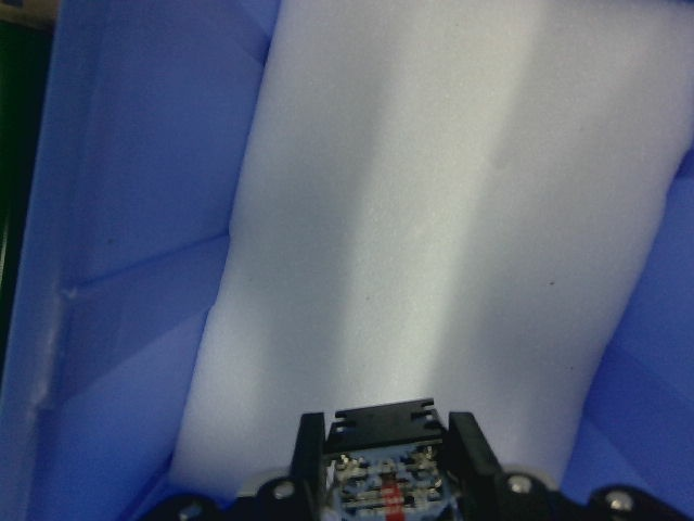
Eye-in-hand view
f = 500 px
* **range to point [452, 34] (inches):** 8.1
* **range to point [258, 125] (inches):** 8.5
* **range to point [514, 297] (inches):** 8.7
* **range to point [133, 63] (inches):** 4.7
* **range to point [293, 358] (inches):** 9.2
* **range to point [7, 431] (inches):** 4.8
